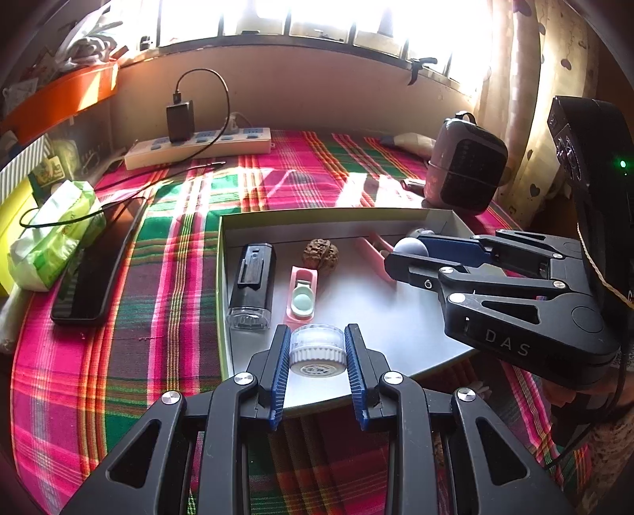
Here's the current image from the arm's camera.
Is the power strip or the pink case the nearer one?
The pink case
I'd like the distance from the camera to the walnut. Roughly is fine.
180 millimetres
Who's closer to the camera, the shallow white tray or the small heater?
The shallow white tray
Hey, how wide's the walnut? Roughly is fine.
27 millimetres
